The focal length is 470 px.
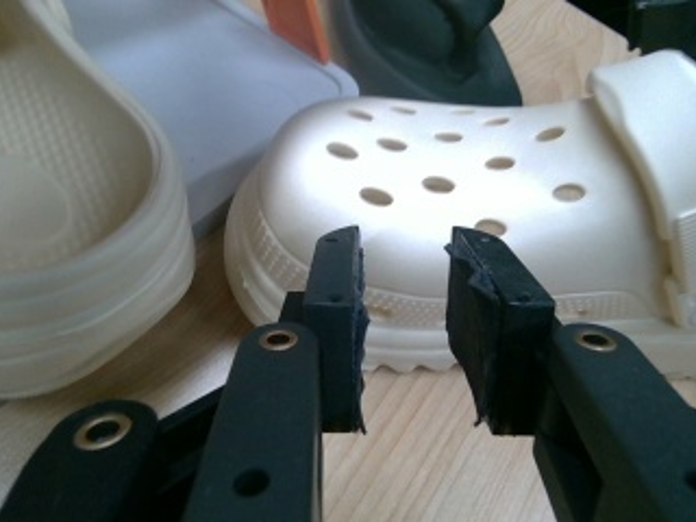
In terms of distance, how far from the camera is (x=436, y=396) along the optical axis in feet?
0.589

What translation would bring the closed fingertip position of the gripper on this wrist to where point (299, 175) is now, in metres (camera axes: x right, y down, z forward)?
(-0.027, -0.027, 0.028)

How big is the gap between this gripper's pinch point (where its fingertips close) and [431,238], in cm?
2.4

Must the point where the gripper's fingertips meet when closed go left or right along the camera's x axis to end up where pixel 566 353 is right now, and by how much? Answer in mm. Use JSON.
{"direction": "right", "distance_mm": 19}

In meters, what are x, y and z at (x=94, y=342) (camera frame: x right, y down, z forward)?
(-0.064, 0.021, 0.121)

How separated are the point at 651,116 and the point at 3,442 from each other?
21.7 centimetres

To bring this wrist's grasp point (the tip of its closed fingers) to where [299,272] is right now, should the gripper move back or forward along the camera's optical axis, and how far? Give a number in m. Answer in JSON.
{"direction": "forward", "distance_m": 0.024}

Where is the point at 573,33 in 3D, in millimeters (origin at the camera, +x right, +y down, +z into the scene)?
(196, -198, 404)

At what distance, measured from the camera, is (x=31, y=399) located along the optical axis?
5.70 inches

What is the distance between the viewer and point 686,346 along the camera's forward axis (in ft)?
0.616

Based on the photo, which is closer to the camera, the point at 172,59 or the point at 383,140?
the point at 383,140

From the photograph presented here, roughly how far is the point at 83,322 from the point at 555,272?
0.137 m

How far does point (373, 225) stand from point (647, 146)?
90 mm

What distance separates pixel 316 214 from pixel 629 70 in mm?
115

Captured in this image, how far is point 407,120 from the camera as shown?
16.6cm

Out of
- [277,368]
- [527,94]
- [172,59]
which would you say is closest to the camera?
[277,368]

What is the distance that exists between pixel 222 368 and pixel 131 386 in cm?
2.9

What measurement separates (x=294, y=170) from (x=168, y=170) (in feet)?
0.114

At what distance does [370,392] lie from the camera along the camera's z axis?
17.4 cm

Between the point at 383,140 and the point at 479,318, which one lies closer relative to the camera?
the point at 479,318

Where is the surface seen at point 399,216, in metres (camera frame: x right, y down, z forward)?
(0.014, -0.012, 0.130)

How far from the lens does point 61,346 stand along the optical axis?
0.115 m

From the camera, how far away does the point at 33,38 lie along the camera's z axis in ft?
0.470

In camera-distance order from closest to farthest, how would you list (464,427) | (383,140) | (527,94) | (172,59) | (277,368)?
(277,368) → (383,140) → (464,427) → (172,59) → (527,94)

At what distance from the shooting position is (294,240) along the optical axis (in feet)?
0.439

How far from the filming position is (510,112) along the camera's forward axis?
0.564 feet

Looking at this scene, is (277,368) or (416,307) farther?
(416,307)
